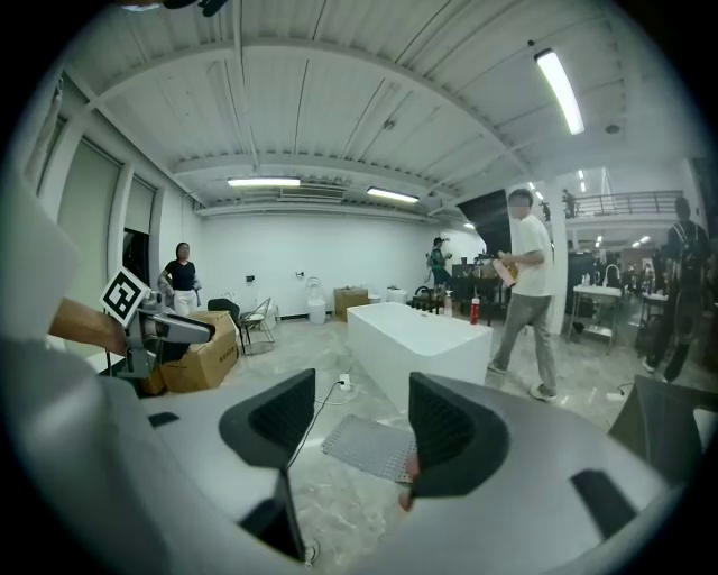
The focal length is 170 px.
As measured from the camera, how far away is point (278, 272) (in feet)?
12.083

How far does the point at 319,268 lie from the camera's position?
13.228 ft

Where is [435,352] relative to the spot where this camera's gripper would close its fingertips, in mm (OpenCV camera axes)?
(433, 299, 785)

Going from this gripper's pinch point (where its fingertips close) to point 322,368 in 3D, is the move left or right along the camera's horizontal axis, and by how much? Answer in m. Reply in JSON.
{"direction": "left", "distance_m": 0.427}

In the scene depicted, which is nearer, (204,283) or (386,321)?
(386,321)

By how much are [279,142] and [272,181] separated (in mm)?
651

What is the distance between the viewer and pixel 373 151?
222.6 centimetres

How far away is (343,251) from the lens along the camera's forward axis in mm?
4237

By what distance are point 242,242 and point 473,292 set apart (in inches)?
212.58

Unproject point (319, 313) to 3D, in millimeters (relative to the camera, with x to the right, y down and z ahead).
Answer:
(-878, 487, 3439)

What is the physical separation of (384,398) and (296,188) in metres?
3.690

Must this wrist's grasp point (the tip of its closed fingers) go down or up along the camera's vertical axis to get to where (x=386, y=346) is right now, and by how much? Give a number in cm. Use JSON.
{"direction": "down", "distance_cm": 37.0}

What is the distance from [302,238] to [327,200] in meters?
1.069

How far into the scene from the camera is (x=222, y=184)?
2.418m

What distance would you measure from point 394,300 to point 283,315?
2.807 meters

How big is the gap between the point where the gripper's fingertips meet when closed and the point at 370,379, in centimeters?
167.7

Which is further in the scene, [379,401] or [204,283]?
[204,283]

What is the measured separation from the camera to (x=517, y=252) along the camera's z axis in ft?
8.775

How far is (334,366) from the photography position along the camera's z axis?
1.808 meters

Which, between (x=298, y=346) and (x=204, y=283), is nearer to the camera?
(x=298, y=346)

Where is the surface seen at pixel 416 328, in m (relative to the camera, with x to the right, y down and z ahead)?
(0.451, 0.309, 1.322)

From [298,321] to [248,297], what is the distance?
51.64 inches

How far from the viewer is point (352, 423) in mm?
1010

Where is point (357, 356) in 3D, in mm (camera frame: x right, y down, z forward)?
(-48, 783, 1927)

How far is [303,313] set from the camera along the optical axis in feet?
12.951

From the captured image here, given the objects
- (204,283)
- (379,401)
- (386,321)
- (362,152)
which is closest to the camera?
(379,401)

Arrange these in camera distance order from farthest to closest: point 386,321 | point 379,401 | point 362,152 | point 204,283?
point 204,283 > point 362,152 > point 386,321 > point 379,401
